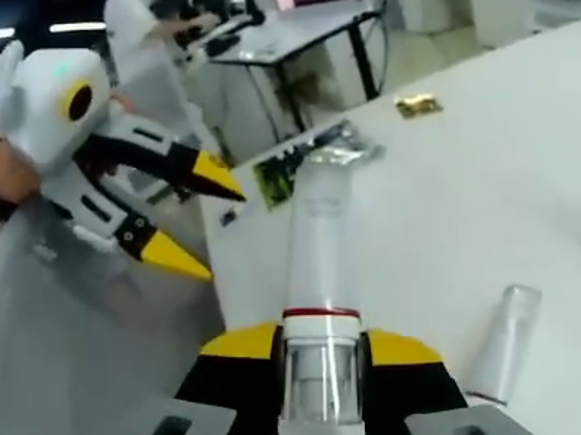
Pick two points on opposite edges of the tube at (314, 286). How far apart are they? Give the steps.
Physical size ~ 2.3 cm
Edge pixels: (288, 286), (350, 286)
Size in the image = 350 - 288 = 62 px
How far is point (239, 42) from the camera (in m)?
0.68
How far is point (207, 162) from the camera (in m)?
0.22
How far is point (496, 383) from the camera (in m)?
0.13
